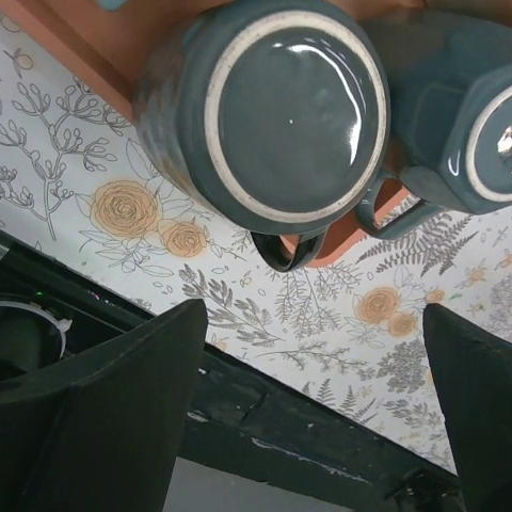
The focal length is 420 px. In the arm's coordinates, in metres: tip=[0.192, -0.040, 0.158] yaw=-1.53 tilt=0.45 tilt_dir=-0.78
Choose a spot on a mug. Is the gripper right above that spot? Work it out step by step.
Mug: pixel (485, 101)
Going straight down, the gripper lands at: (239, 170)
Gap right in the picture ≈ 0.067 m
Gap up in the picture ≈ 0.064 m
Picture right, in the arm's axes = (cos(yaw), sin(yaw)) = (cos(-1.53), sin(-1.53)) = (0.041, -0.999)
Picture up, in the arm's axes = (-sin(yaw), cos(yaw)) = (0.999, 0.041)
Move = gap right × picture right + gap up × picture up = 0.067 × (0.041, -0.999) + 0.064 × (0.999, 0.041) = (0.067, -0.064) m
New position = tip + move = (0.192, -0.040) + (0.067, -0.064) = (0.259, -0.104) m
Length of the move = √(0.067² + (-0.064)²) = 0.093 m
Lined up (within 0.02 m)? 0.093 ≥ 0.02, so no
